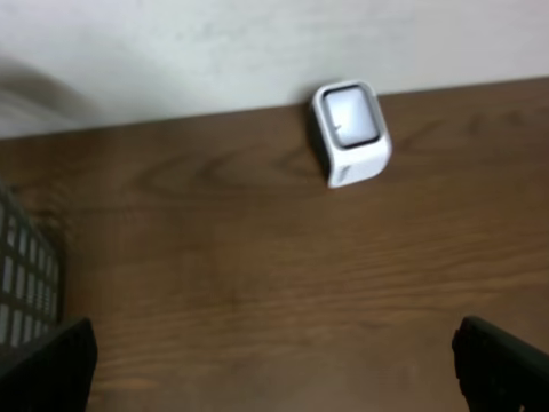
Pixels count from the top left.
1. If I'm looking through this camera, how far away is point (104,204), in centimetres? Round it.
Point (104,204) sits about 48 cm away.
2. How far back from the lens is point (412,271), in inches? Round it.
I'd estimate 19 in.
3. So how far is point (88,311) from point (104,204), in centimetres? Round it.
Best guess: 14 cm.
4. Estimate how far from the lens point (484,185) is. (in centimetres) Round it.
Its depth is about 57 cm.
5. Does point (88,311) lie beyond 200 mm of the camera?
Yep
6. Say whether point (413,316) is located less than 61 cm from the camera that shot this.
Yep
